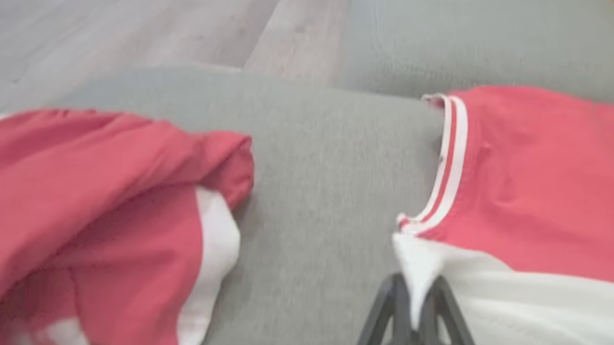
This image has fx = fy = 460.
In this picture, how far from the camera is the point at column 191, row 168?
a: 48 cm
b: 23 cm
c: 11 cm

b

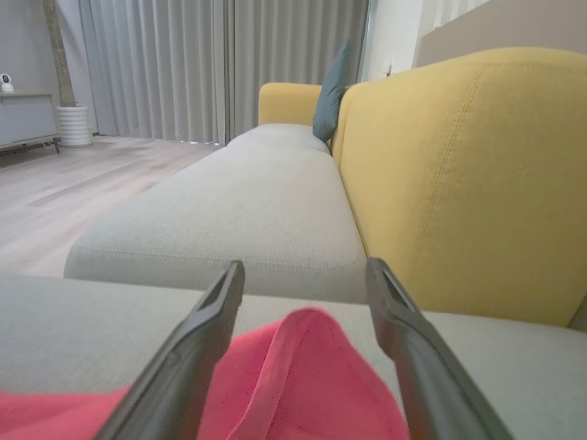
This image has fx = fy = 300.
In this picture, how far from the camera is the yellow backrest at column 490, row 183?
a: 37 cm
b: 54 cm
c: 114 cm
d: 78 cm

a

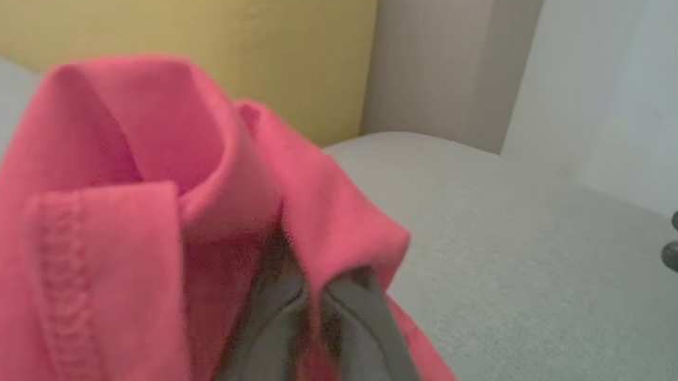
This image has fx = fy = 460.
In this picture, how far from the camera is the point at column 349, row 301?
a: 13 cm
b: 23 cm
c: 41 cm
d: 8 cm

d

